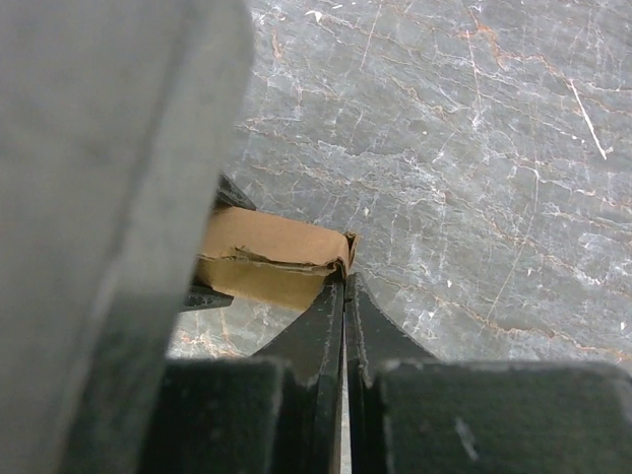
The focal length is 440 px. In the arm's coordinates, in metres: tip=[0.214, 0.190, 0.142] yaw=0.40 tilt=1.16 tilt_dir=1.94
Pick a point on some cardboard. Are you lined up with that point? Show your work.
Cardboard: at (269, 255)
Spot straight below the gripper: (328, 315)
Offset right in the picture ≈ -0.024 m
Offset up in the picture ≈ 0.006 m
Picture right, in the arm's axes = (cos(yaw), sin(yaw)) = (cos(0.40), sin(0.40)) = (0.921, 0.389)
Picture up, in the arm's axes = (-sin(yaw), cos(yaw)) = (-0.389, 0.921)
Move = offset right * picture right + offset up * picture up = -0.024 * (0.921, 0.389) + 0.006 * (-0.389, 0.921) = (-0.024, -0.004) m
Target = tip + move = (0.214, 0.190) + (-0.024, -0.004) = (0.190, 0.186) m
Length of the move = sqrt((-0.024)^2 + (-0.004)^2) = 0.024 m
Lined up (within 0.02 m)? 0.024 >= 0.02, so no
